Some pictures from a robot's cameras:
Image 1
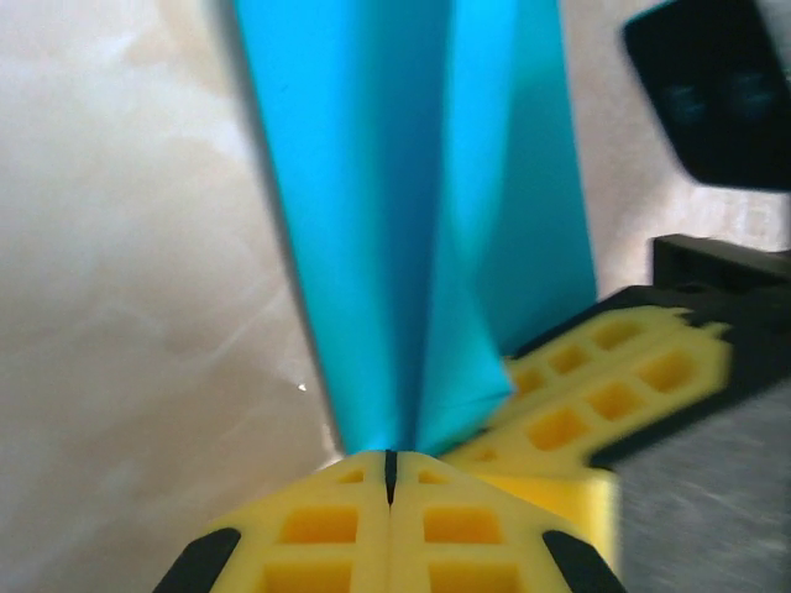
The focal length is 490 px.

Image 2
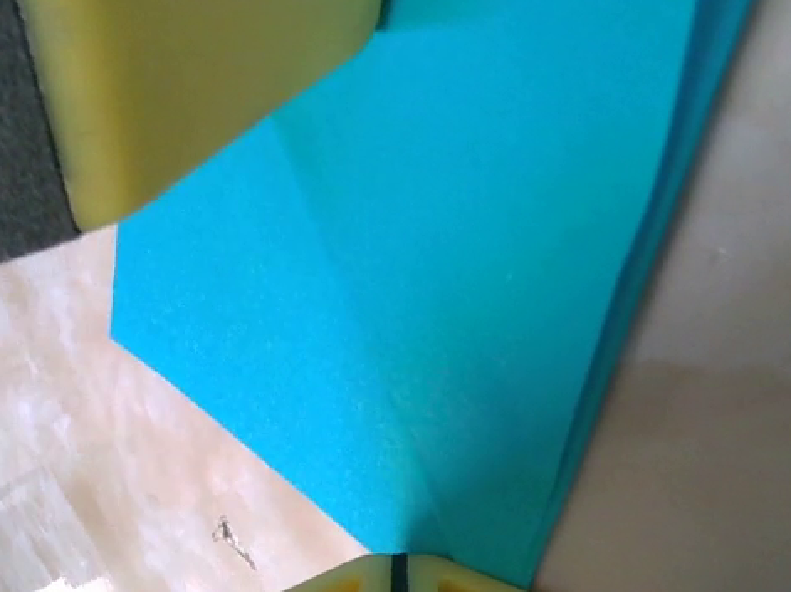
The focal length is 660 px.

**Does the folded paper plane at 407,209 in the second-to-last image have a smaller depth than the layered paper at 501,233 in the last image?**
No

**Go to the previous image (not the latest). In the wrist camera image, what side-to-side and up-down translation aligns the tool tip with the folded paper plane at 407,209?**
Right by 0.003 m; up by 0.044 m

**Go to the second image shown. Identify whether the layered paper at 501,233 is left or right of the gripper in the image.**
Right

